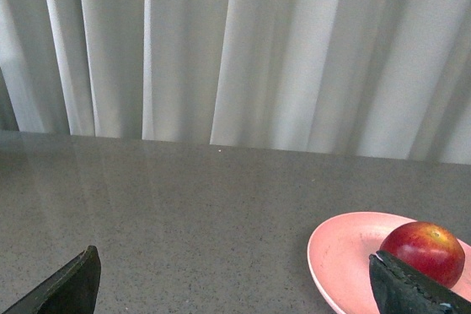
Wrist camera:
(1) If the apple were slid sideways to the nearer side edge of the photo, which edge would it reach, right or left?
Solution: Right.
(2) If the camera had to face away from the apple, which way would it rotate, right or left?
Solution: Left.
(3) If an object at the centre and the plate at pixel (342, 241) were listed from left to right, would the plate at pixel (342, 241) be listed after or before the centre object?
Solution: After.
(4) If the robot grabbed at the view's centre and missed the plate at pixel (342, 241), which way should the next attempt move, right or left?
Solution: Right.
